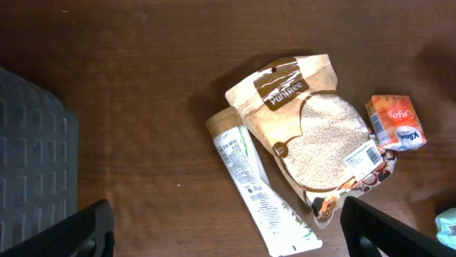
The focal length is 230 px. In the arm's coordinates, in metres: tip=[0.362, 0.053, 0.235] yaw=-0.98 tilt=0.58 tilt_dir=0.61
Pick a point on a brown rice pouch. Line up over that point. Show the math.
Brown rice pouch: pixel (308, 126)
Where the gripper would land: (229, 175)
Gap right in the image: about 0.112 m
Gap up in the image: about 0.070 m
Image right, in the arm's axes = (cos(yaw), sin(yaw)) = (cos(-0.98), sin(-0.98)) = (0.557, -0.830)
Image up, in the arm's axes = (-sin(yaw), cos(yaw)) = (0.830, 0.557)
Move = gap right * image right + gap up * image up = 0.112 * (0.557, -0.830) + 0.070 * (0.830, 0.557) = (0.120, -0.054) m
Goal = tip + move = (0.362, 0.053) + (0.120, -0.054) = (0.482, -0.001) m
Distance to move = sqrt(0.120^2 + (-0.054)^2) = 0.132 m
Lined up already (within 0.02 m)? 0.132 >= 0.02, so no
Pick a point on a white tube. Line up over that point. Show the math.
White tube: pixel (290, 238)
Where the gripper would land: (229, 175)
Gap right in the image: about 0.081 m
Gap up in the image: about -0.081 m
Image right, in the arm's axes = (cos(yaw), sin(yaw)) = (cos(-0.98), sin(-0.98)) = (0.557, -0.830)
Image up, in the arm's axes = (-sin(yaw), cos(yaw)) = (0.830, 0.557)
Move = gap right * image right + gap up * image up = 0.081 * (0.557, -0.830) + (-0.081) * (0.830, 0.557) = (-0.022, -0.112) m
Goal = tip + move = (0.362, 0.053) + (-0.022, -0.112) = (0.340, -0.059) m
Distance to move = sqrt((-0.022)^2 + (-0.112)^2) = 0.114 m
Lined up already (within 0.02 m)? 0.114 >= 0.02, so no
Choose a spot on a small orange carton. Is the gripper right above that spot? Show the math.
Small orange carton: pixel (395, 121)
Where the gripper would land: (229, 175)
Gap right in the image: about 0.225 m
Gap up in the image: about 0.075 m
Image right, in the arm's axes = (cos(yaw), sin(yaw)) = (cos(-0.98), sin(-0.98)) = (0.557, -0.830)
Image up, in the arm's axes = (-sin(yaw), cos(yaw)) = (0.830, 0.557)
Move = gap right * image right + gap up * image up = 0.225 * (0.557, -0.830) + 0.075 * (0.830, 0.557) = (0.188, -0.145) m
Goal = tip + move = (0.362, 0.053) + (0.188, -0.145) = (0.550, -0.092) m
Distance to move = sqrt(0.188^2 + (-0.145)^2) = 0.237 m
Lined up (within 0.02 m)? 0.237 >= 0.02, so no
